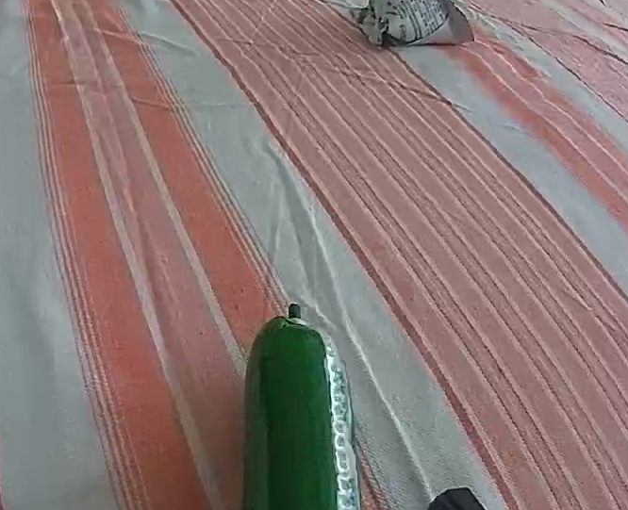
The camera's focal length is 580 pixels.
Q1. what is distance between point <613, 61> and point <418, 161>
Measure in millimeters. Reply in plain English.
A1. The straight-line distance between point <613, 61> and point <418, 161> is 224 millimeters.

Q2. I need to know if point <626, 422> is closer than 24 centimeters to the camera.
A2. yep

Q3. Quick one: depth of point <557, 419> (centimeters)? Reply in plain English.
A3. Measured from the camera, point <557, 419> is 13.7 centimeters away.

